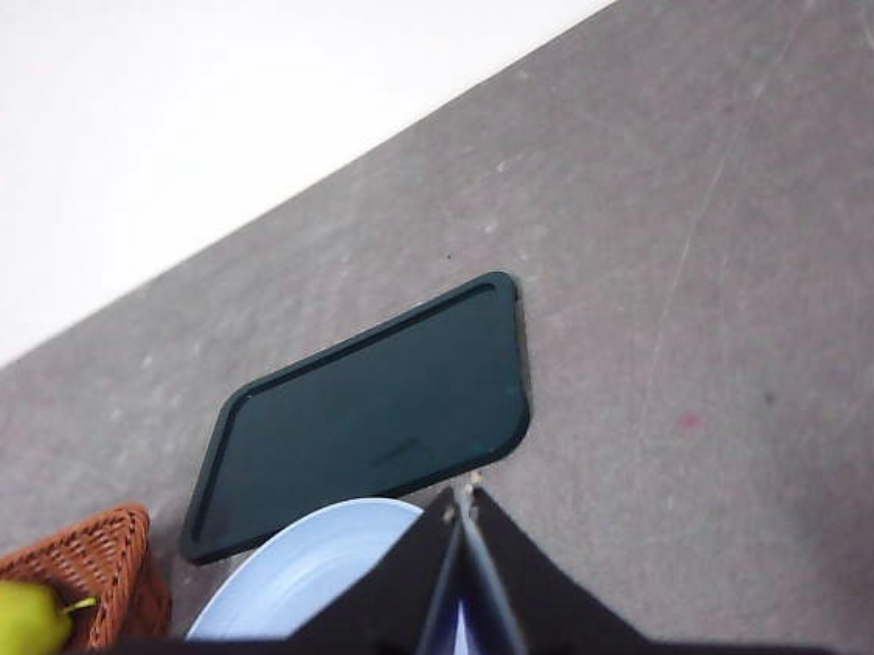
Please find the distance between the wicker basket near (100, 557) and the gripper's fingertips.
1. 71.1 in 2. 34.7 in 3. 16.9 in 4. 145.8 in
=> 3
Teleop check — nudging the hand 20 in forward, would it still be short of the plate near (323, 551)?
1. No 2. Yes
=> 1
To aim at the plate, where should the TCP go, across and up or down?
1. 3.2 in to the right, 6.7 in up 2. 3.2 in to the left, 6.7 in down 3. 3.2 in to the left, 6.7 in up 4. 3.2 in to the right, 6.7 in down
=> 2
